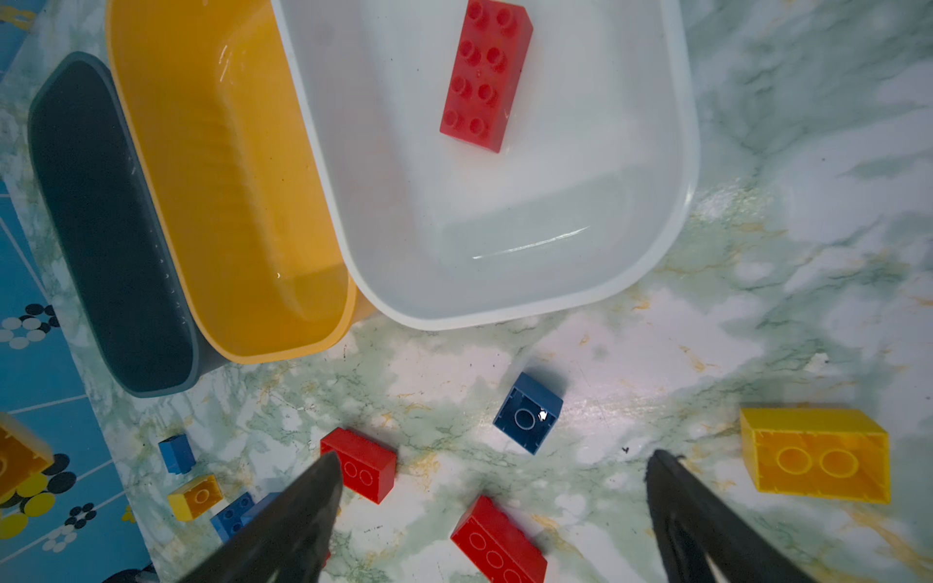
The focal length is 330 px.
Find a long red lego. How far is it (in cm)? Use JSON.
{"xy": [497, 25], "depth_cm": 16.3}
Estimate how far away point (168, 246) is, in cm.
22.9
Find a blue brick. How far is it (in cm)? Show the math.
Pixel: (529, 411)
Edge pixels: (512, 438), (544, 387)
Span in the image = sqrt((544 - 512)^2 + (438 - 387)^2) = 60 px
Actual span ≈ 3.6 cm
Depth = focal length * actual span / span in the image = 330 * 3.6 / 60 = 19.8 cm
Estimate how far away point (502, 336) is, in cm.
22.0
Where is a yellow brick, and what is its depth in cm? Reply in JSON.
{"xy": [811, 452], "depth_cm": 15.1}
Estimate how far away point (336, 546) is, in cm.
32.3
